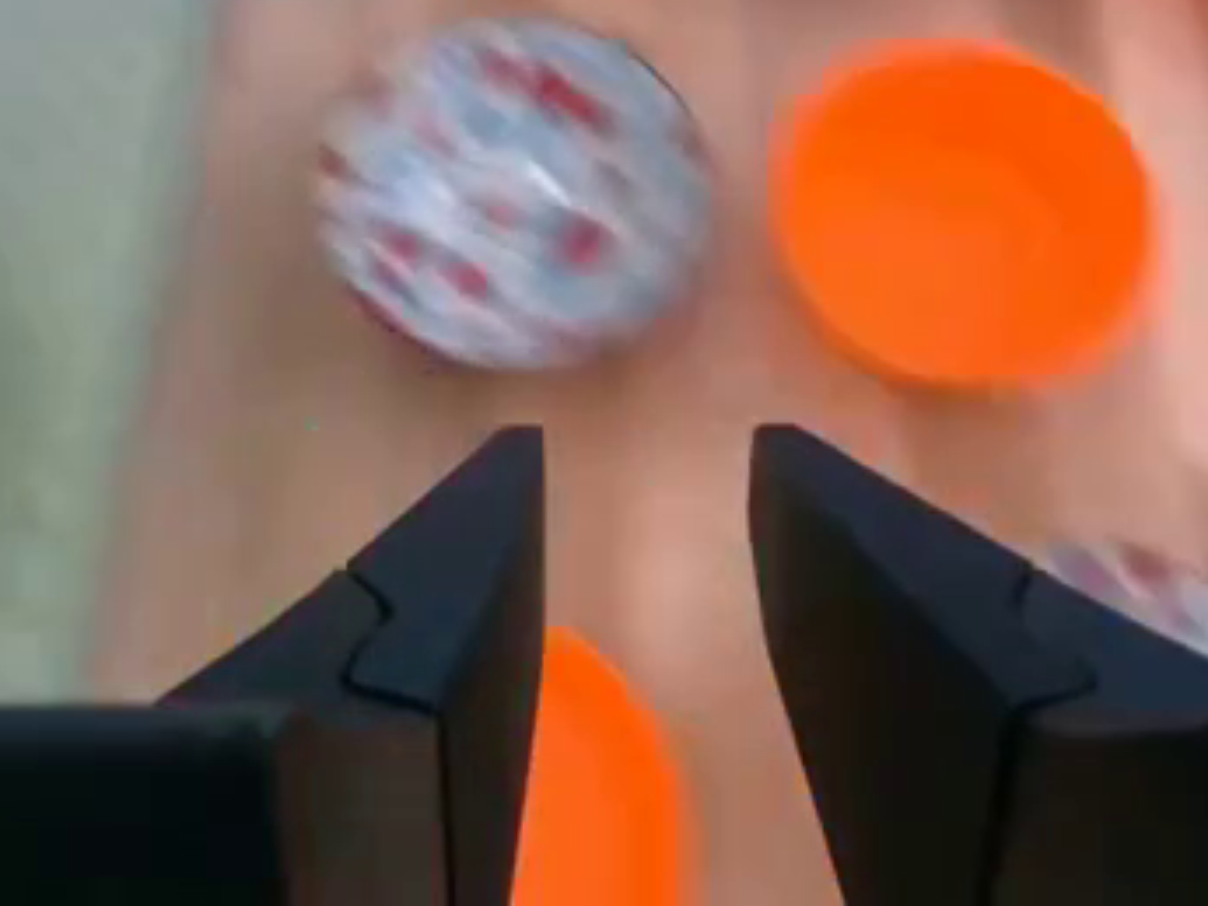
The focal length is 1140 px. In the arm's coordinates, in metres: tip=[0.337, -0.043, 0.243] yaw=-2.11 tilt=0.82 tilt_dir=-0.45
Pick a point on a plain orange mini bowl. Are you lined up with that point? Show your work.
Plain orange mini bowl: pixel (957, 183)
Where the gripper would land if lowered straight down: (664, 737)
Gap right in the picture ≈ 0.111 m
Gap up in the picture ≈ 0.181 m
Picture right, in the arm's axes = (cos(yaw), sin(yaw)) = (cos(-2.11), sin(-2.11)) = (-0.513, -0.858)
Picture up, in the arm's axes = (-sin(yaw), cos(yaw)) = (0.858, -0.513)
Move = gap right × picture right + gap up × picture up = 0.111 × (-0.513, -0.858) + 0.181 × (0.858, -0.513) = (0.098, -0.188) m
Target = tip + move = (0.337, -0.043) + (0.098, -0.188) = (0.435, -0.231) m
Length of the move = √(0.098² + (-0.188)²) = 0.212 m
Lined up (within 0.02 m)? 0.212 ≥ 0.02, so no
